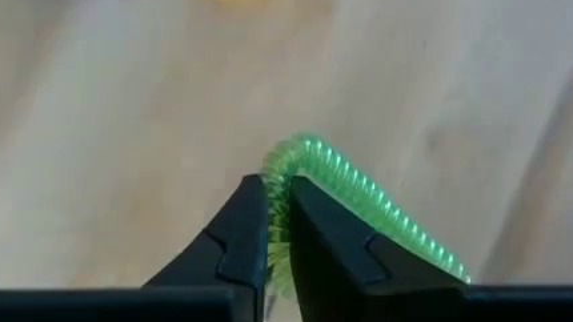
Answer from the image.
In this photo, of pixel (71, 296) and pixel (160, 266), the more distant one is pixel (160, 266).
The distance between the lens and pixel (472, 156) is 16.0 cm.
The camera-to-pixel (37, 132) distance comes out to 14.9 cm.
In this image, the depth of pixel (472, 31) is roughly 15.9 cm.
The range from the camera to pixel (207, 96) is 15.3 cm.
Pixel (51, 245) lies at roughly 15.0 cm from the camera.
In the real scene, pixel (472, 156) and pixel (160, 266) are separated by 11.7 cm, point to point.
